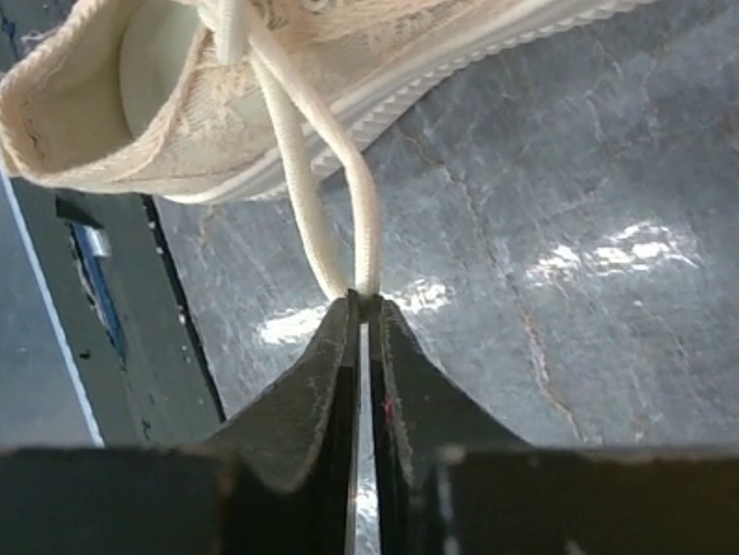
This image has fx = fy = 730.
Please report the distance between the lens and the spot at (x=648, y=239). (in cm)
18

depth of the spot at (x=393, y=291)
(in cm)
24

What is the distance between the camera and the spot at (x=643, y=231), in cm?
18

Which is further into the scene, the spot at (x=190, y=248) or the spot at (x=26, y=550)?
spot at (x=190, y=248)

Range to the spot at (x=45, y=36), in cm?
31

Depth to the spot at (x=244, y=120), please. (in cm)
17

